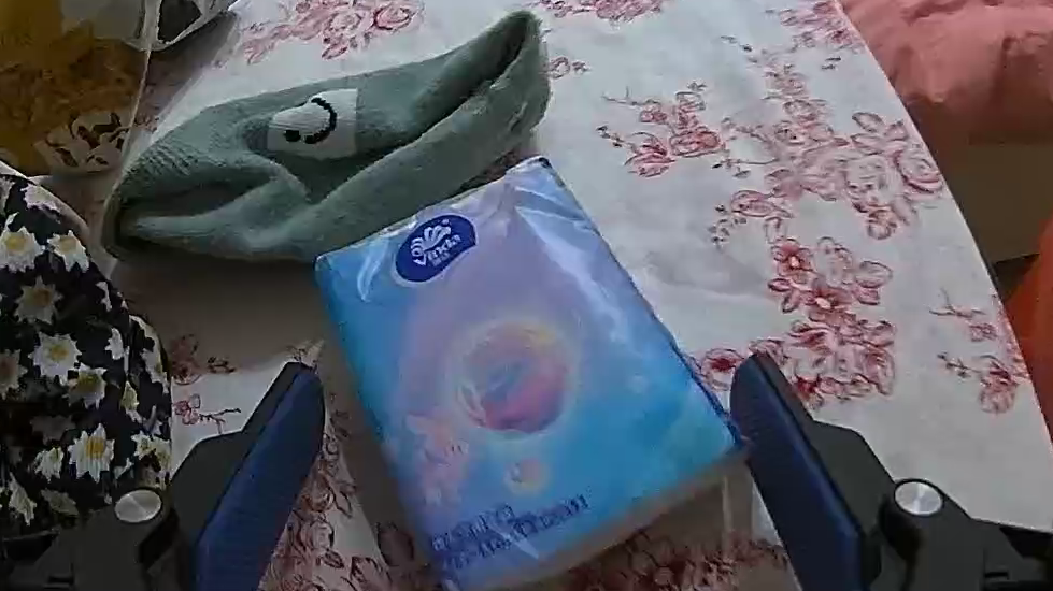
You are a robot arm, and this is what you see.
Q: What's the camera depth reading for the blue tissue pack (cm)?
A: 10.4 cm
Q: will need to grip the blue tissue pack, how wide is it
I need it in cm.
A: 5.2 cm
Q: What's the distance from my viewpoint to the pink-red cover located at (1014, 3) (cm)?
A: 57.3 cm
